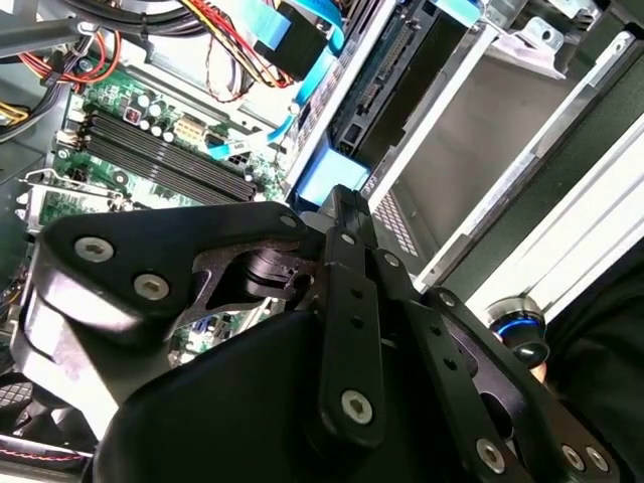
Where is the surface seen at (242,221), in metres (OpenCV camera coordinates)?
(-0.020, -0.005, 0.103)

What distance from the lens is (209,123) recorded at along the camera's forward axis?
0.301 metres

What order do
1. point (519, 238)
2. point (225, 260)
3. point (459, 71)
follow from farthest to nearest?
point (519, 238) → point (459, 71) → point (225, 260)

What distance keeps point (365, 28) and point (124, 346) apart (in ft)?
0.518

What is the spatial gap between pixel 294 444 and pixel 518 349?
0.418m

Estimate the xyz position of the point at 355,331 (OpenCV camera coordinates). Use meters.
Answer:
(0.007, 0.019, 0.081)

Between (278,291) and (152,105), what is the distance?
0.776ft

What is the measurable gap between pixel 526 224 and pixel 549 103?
0.055m

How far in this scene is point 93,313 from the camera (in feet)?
0.219

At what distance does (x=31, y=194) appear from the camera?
0.295m

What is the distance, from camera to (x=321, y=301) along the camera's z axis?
0.298 feet

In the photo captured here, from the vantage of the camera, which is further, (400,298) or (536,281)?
(536,281)

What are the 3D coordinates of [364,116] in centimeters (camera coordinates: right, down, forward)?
(1.9, -5.2, 16.8)

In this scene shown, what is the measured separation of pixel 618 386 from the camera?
0.499 m

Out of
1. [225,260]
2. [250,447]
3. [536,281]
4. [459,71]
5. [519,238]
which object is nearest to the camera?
[250,447]

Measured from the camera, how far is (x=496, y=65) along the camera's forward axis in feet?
0.827

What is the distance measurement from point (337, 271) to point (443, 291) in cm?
4.5

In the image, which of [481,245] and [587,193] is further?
[587,193]

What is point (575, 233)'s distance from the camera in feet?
1.291

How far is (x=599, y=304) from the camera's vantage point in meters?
0.525

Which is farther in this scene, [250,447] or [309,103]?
[309,103]

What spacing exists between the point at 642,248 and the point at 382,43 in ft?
1.388

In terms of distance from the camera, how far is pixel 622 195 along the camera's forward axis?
37.2 centimetres
